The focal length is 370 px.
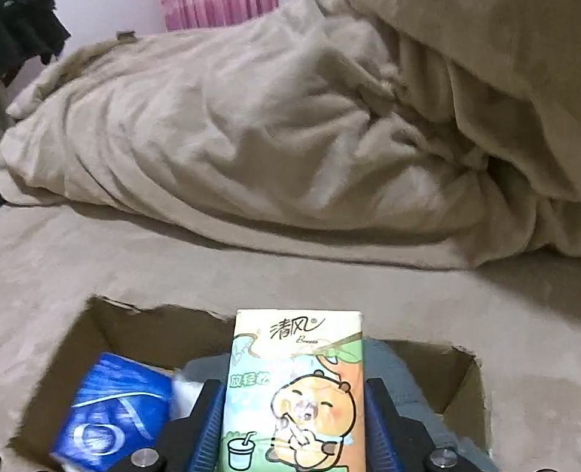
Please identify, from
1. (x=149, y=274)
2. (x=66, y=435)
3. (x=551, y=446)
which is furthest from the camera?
(x=149, y=274)

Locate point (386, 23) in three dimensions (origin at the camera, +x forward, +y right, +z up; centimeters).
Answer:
(31.4, 9.2, 21.5)

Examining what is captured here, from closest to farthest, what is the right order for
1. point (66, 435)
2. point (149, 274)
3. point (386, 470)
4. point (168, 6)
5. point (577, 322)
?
point (386, 470)
point (66, 435)
point (577, 322)
point (149, 274)
point (168, 6)

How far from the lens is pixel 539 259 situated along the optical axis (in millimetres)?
324

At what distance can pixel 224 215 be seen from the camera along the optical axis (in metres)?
0.385

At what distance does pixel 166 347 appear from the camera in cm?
23.5

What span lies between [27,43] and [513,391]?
1897mm

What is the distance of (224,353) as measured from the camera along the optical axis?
0.223 metres

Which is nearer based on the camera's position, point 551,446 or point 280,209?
point 551,446

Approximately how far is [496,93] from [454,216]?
12.3 cm

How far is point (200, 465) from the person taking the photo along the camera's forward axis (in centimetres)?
7.3

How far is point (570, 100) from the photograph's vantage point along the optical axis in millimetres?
189

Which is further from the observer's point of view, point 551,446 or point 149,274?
point 149,274

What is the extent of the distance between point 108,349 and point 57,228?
0.338 meters

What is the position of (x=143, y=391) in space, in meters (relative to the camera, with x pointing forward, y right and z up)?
(0.183, -0.084, -0.085)

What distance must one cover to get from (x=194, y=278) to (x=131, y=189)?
160mm

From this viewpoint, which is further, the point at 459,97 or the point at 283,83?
the point at 283,83

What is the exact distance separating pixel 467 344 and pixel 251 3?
2.653 m

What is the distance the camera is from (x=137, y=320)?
0.229 meters

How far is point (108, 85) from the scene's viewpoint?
0.492 m

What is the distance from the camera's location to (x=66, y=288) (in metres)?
0.363

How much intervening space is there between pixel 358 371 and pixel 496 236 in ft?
0.896

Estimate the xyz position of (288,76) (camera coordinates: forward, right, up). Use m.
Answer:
(0.304, -0.002, 0.141)
